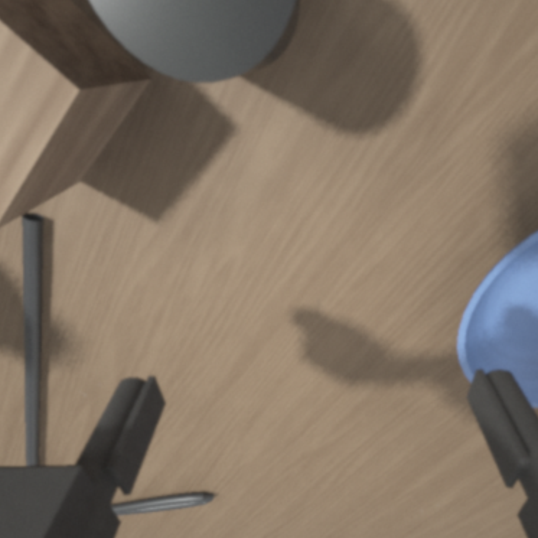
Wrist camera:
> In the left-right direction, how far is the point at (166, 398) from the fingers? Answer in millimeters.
Left: 80 mm
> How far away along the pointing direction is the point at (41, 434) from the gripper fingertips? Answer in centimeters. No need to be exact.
6 cm
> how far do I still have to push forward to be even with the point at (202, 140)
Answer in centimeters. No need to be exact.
7 cm
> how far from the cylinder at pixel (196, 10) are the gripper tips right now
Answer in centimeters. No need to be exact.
8 cm
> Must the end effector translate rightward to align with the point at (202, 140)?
No
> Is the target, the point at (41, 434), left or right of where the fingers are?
Left
